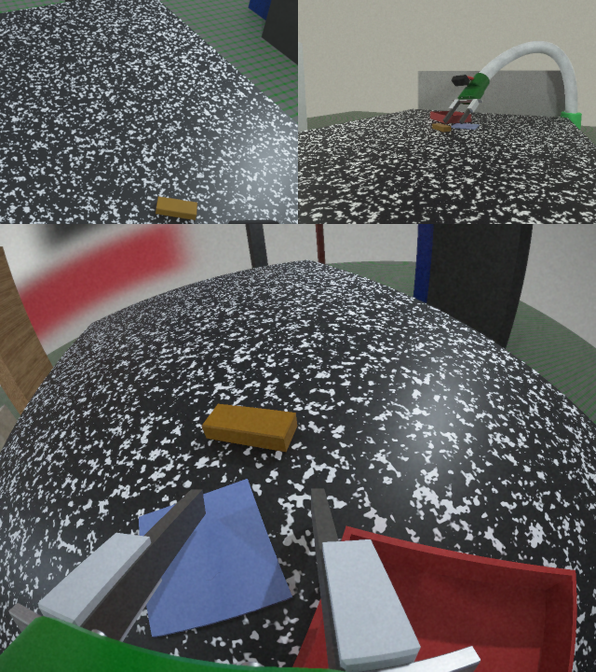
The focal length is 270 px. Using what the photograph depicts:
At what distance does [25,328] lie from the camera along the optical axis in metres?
0.755

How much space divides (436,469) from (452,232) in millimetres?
1766

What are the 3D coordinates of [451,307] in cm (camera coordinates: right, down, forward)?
(98.5, -89.6, 138.6)

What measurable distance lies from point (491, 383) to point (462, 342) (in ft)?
0.346

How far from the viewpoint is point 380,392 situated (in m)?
0.247

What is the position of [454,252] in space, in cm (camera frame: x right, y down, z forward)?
(94.0, -116.9, 114.3)

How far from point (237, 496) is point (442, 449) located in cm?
15.8

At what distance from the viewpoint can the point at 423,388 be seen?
0.247m

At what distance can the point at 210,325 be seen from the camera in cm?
41.7

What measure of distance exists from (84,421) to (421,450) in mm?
373

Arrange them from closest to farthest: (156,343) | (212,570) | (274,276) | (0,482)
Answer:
1. (212,570)
2. (0,482)
3. (156,343)
4. (274,276)

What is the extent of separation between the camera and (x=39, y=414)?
31.0 cm

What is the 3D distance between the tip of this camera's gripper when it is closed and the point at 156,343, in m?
0.387

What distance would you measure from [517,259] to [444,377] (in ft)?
4.546

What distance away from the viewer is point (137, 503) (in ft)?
0.600

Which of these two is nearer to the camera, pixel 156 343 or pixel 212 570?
pixel 212 570

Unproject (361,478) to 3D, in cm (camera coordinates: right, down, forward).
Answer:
(4.4, 2.1, 18.4)

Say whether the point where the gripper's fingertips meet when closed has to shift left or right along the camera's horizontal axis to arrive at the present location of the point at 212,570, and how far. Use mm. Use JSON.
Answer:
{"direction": "left", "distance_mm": 25}

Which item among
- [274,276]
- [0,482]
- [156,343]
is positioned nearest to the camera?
[0,482]

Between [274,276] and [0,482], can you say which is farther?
[274,276]

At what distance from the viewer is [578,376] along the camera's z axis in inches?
54.87

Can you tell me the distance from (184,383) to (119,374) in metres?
0.155

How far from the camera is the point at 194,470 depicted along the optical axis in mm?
202

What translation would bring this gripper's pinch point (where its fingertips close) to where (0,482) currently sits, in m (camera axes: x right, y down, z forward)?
(-0.388, 0.016, 0.051)

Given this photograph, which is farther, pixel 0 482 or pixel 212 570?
pixel 0 482

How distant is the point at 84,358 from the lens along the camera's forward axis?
1.424 ft
